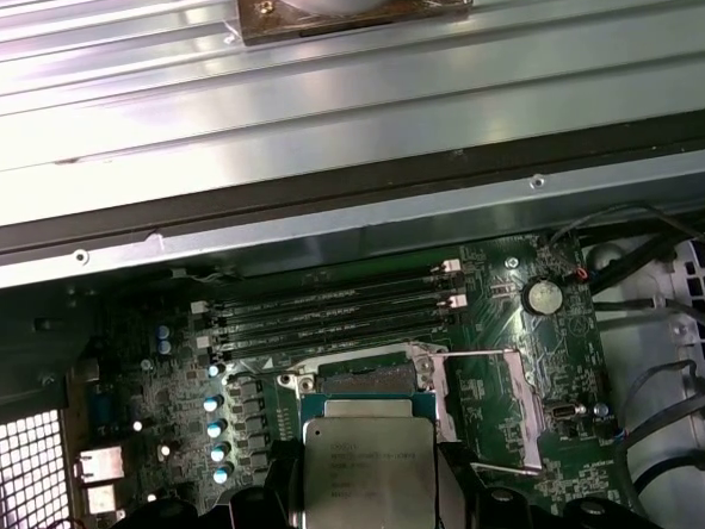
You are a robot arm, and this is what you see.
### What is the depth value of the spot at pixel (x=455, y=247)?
About 11.4 in

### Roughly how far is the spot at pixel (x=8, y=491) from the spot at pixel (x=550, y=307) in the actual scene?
About 11.4 in

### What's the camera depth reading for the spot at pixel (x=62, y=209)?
About 12.2 in

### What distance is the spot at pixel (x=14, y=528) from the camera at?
About 7.9 in

